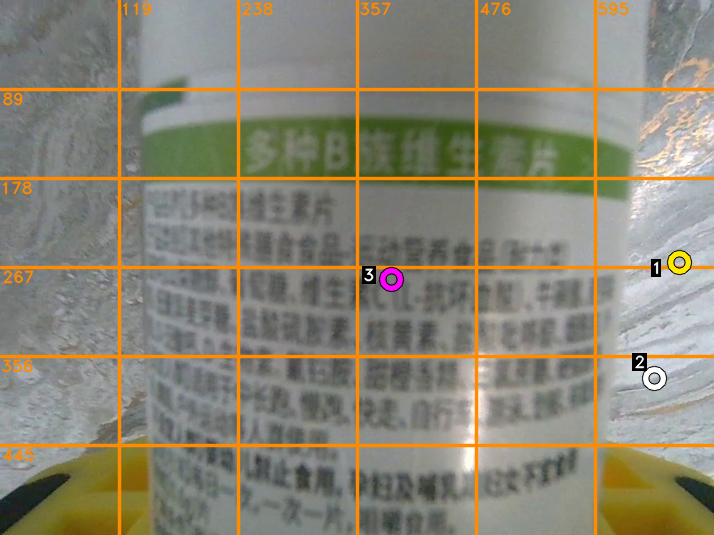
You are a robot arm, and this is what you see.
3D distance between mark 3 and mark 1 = 0.116 metres.
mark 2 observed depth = 0.138 metres.
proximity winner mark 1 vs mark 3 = Mark 3.
